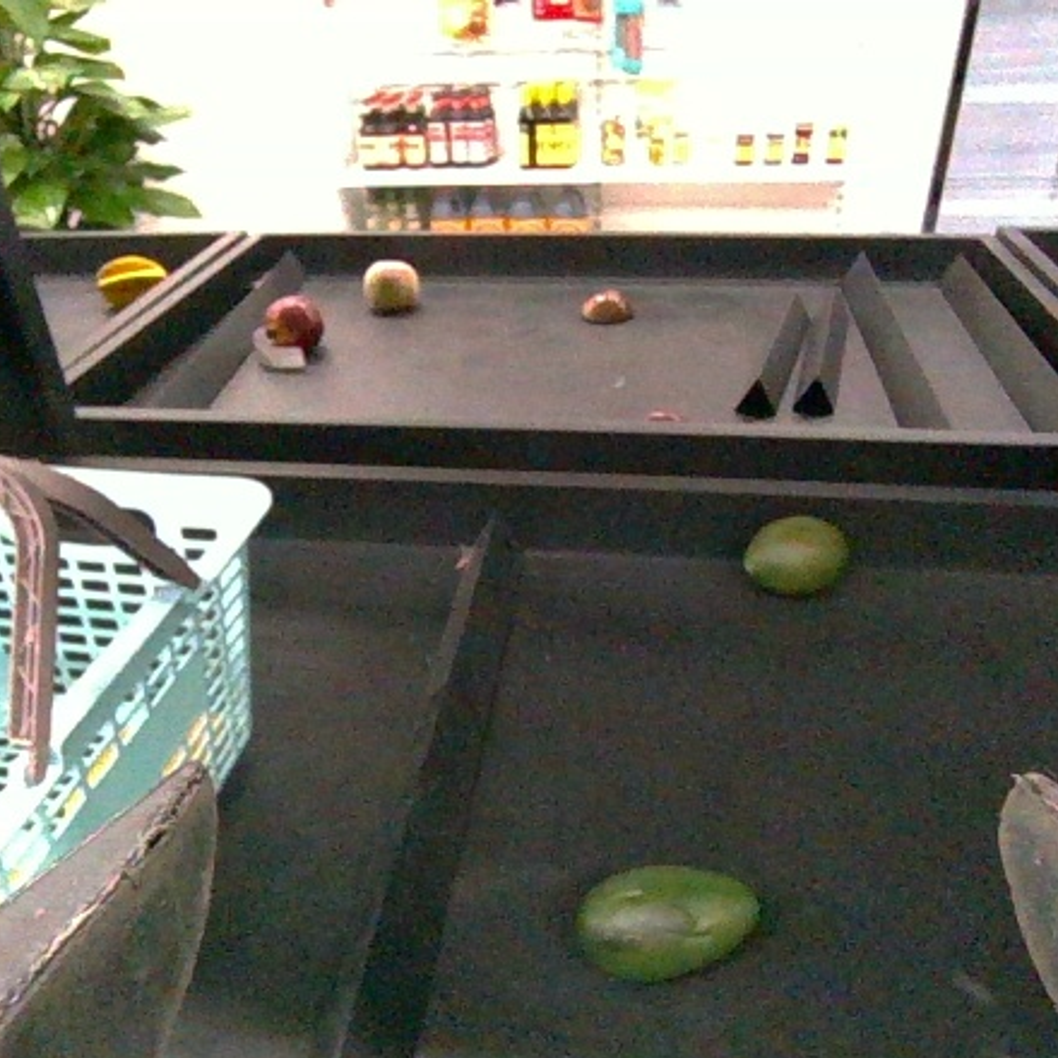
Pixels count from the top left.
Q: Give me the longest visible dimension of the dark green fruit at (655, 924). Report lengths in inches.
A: close to 3.8in
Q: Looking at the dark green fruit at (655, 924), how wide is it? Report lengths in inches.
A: 2.3in wide.
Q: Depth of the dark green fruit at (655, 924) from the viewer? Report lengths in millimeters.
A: Roughly 512mm from the viewpoint.
